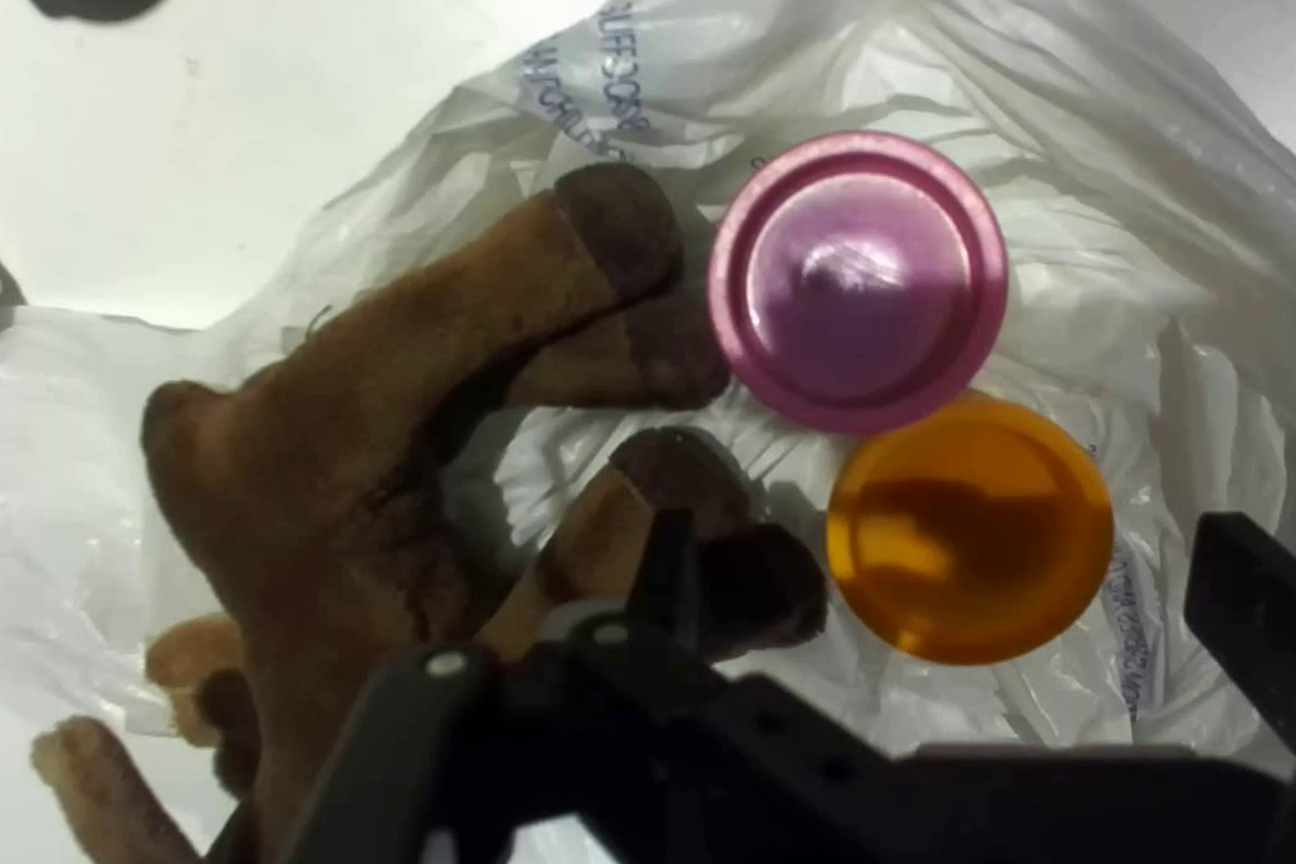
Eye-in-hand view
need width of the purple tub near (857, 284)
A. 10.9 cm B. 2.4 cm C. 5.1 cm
C
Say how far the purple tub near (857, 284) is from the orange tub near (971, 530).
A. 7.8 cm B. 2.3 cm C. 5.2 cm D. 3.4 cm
C
